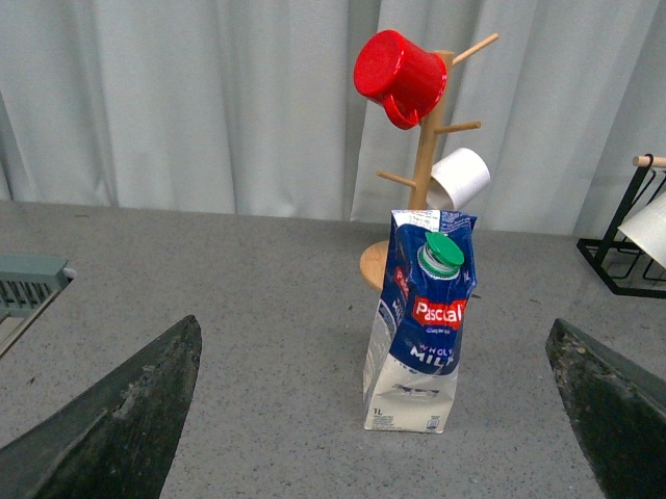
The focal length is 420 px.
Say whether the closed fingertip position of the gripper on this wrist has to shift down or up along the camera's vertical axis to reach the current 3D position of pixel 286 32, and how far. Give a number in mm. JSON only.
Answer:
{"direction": "up", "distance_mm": 321}

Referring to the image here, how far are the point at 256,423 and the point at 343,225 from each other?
390mm

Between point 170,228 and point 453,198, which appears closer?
point 453,198

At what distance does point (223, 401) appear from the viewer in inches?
15.83

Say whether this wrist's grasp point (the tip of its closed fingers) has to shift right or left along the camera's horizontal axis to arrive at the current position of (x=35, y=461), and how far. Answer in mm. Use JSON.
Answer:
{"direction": "left", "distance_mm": 52}

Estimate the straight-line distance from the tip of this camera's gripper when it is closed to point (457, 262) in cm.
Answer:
19.6

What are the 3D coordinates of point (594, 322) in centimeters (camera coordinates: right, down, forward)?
(33.8, 8.6, 53.1)

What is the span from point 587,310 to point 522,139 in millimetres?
267

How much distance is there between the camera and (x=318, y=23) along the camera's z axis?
0.550 m

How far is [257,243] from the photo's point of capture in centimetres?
64.2

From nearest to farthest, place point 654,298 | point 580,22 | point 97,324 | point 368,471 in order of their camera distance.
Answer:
point 368,471
point 97,324
point 580,22
point 654,298

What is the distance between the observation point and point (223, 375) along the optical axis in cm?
42.8

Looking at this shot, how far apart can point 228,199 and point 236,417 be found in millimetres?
409

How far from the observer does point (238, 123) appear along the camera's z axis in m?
0.643

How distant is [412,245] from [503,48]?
15.93 inches

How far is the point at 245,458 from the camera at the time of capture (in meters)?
0.355

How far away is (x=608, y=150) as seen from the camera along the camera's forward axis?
0.657 meters

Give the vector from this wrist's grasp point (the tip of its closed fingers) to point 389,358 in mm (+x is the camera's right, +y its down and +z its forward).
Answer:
(34, 61, 223)

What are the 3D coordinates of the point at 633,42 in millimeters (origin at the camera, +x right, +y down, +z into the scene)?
(401, -286, 550)

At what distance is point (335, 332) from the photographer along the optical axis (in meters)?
0.490

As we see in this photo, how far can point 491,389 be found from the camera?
1.420 feet

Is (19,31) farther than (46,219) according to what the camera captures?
No

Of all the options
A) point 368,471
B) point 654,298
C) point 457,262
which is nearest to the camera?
point 457,262

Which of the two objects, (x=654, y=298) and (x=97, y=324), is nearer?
(x=97, y=324)

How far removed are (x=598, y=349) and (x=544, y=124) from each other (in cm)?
62.4

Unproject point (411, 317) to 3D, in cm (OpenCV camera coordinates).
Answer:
(5.6, 4.4, 29.5)

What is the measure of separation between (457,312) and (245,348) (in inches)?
10.23
